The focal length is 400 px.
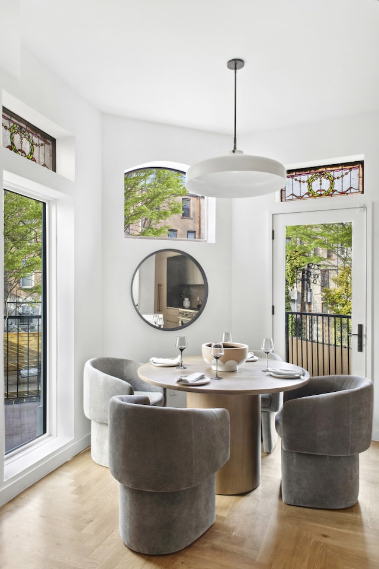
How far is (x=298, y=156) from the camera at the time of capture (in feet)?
13.2

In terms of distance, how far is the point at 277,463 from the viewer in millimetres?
3123

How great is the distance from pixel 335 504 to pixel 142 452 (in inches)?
52.9

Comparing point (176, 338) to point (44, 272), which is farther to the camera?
point (176, 338)

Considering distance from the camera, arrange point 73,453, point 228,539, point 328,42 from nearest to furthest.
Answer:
point 228,539 < point 328,42 < point 73,453

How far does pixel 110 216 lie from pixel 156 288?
0.83 m

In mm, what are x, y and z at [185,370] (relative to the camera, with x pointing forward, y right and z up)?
(2949, -28, -632)

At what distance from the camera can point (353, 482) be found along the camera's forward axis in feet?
8.13

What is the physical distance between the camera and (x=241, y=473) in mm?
2674

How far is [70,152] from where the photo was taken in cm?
335

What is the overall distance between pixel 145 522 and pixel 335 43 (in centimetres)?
313

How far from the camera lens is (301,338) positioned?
404cm

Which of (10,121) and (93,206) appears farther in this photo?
(93,206)

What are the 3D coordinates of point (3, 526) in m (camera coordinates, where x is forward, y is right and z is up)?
(2.25, -1.05, -1.36)

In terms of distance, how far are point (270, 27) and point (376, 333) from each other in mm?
2677

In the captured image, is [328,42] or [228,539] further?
[328,42]

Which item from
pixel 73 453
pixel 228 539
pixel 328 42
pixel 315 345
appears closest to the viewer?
pixel 228 539

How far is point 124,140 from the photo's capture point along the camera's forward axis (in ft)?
12.7

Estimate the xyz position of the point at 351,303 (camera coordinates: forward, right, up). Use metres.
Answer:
(3.82, 1.55, -0.18)

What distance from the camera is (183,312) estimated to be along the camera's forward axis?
4.09 m

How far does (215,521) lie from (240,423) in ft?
1.97

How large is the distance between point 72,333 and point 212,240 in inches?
71.0

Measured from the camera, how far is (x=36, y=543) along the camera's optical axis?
2.11 metres
